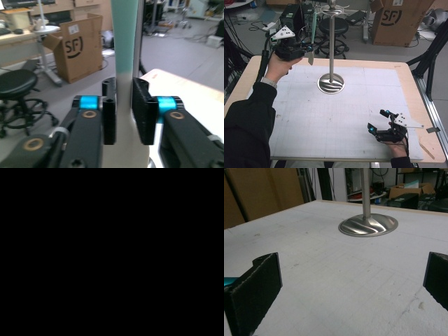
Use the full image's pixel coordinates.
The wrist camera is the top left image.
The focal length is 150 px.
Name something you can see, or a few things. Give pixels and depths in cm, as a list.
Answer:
- upright teal-and-white spatula (124,52): 9.0 cm

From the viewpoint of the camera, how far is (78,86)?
1765 mm

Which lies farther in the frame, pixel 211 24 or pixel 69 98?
pixel 211 24

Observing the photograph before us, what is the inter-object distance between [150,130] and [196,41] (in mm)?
3490

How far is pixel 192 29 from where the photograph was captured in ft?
12.383

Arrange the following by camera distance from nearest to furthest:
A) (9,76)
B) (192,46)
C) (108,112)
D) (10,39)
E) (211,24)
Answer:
(108,112) < (9,76) < (10,39) < (192,46) < (211,24)

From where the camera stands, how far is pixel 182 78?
0.666 m

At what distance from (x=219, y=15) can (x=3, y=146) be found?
5.626 meters

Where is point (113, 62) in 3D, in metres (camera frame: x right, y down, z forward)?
(0.014, -0.332, 2.294)

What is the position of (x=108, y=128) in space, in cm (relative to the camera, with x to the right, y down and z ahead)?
(-0.2, 2.4, 7.9)

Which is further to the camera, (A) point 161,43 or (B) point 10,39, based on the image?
(A) point 161,43

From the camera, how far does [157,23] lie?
400.6cm

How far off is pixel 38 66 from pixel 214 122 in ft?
7.234

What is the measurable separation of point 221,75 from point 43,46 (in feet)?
7.359

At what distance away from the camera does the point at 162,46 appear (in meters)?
2.801

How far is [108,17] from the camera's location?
3.111 m

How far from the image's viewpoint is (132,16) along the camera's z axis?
0.083 meters

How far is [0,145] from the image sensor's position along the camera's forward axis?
1.097 meters
